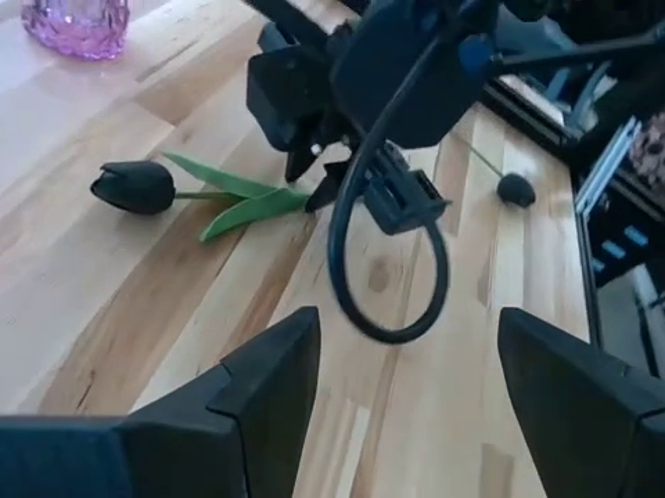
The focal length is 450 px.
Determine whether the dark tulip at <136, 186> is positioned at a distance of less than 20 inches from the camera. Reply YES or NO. YES.
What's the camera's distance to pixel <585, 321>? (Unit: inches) Pixel <585, 321> appears at a camera distance of 18.4 inches.
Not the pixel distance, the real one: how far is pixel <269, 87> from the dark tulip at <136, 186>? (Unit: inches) From pixel <269, 87> to the dark tulip at <136, 186> it is 3.9 inches.
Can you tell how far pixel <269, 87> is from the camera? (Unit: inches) Seen from the camera, pixel <269, 87> lies at a depth of 10.1 inches.
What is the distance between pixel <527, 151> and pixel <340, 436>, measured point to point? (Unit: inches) The distance of pixel <527, 151> from pixel <340, 436> is about 20.5 inches.
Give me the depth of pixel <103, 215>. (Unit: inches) From where the picture was taken, pixel <103, 215> is about 11.6 inches away.
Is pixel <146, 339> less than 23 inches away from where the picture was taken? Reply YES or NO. YES.
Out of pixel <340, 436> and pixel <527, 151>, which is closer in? Looking at pixel <340, 436> and pixel <527, 151>, what sits nearer the lens is pixel <340, 436>.
